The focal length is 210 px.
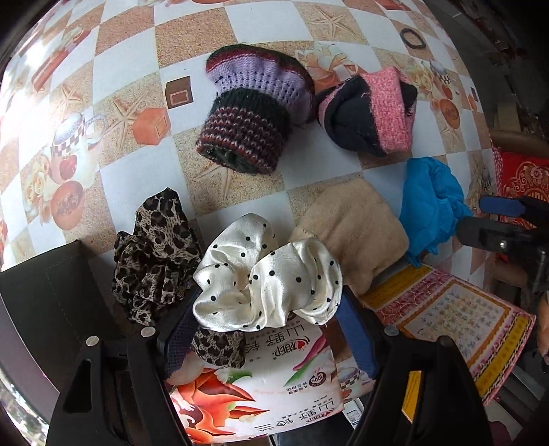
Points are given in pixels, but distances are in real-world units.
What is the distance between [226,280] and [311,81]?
0.398ft

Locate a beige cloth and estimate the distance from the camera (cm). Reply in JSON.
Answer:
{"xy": [353, 230], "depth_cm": 13.1}

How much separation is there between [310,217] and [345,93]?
0.09m

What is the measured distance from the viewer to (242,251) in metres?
0.11

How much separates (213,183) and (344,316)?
115 millimetres

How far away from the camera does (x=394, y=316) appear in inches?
4.41

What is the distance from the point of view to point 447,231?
0.13m

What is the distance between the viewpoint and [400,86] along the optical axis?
88mm

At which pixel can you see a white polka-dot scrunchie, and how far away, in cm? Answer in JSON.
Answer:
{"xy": [268, 288], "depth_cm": 8.9}

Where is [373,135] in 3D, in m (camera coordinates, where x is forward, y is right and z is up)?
(0.107, 0.063, 0.060)

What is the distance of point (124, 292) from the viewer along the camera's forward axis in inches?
4.26

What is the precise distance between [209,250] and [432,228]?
156 mm

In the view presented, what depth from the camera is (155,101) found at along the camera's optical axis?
117mm

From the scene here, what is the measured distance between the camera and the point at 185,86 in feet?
0.39

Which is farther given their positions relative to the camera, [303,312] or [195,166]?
[195,166]

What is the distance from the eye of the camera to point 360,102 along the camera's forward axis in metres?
0.10

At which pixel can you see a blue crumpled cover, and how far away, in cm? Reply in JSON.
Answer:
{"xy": [428, 205], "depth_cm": 12.1}

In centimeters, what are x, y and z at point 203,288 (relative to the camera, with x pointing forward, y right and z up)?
(10.0, -3.3, -2.7)

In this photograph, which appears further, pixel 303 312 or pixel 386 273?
pixel 386 273

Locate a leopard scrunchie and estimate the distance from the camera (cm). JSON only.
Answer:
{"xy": [156, 250], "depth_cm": 11.0}

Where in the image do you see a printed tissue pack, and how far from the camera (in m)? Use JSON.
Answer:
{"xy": [260, 387], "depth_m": 0.104}

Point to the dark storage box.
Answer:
(51, 294)

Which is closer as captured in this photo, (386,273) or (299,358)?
(299,358)
